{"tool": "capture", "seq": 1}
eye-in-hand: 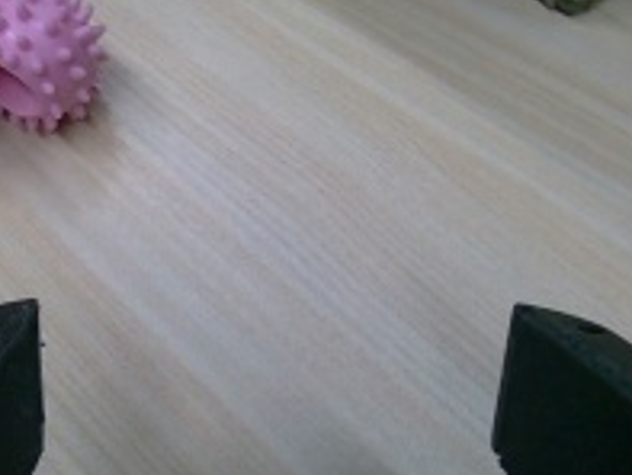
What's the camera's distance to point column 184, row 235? 15.1 centimeters
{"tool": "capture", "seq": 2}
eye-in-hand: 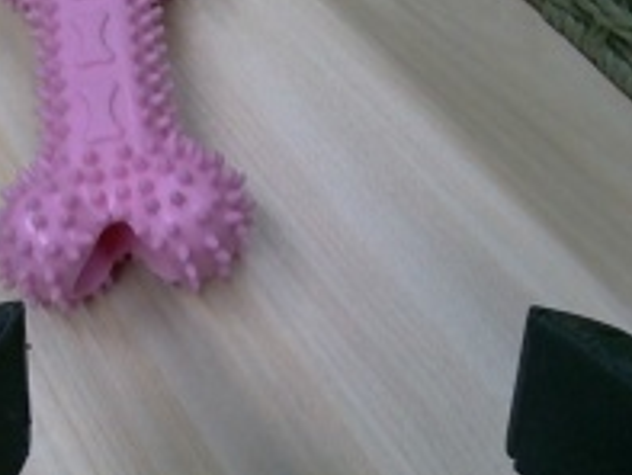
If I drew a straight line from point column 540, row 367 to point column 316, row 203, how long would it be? 9.1 centimeters
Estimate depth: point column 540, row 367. 9.3 centimeters
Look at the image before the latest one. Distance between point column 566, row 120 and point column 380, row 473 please 9.6 centimeters
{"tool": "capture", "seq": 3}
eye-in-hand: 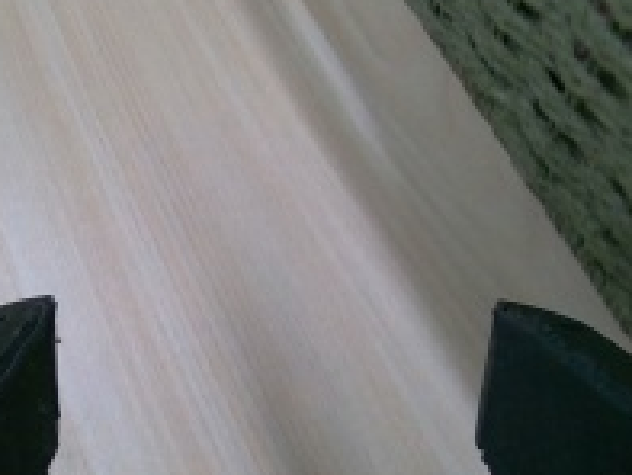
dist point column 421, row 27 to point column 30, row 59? 12.2 centimeters
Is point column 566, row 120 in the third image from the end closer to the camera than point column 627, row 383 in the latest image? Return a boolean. False
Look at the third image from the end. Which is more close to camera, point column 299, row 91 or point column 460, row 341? Point column 460, row 341
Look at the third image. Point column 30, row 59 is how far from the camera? 21.7 centimeters
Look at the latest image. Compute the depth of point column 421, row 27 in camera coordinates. 21.9 centimeters
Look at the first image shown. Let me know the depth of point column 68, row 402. 13.0 centimeters
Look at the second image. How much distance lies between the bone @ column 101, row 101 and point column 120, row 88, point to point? 0.5 centimeters
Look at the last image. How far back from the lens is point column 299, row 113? 20.9 centimeters
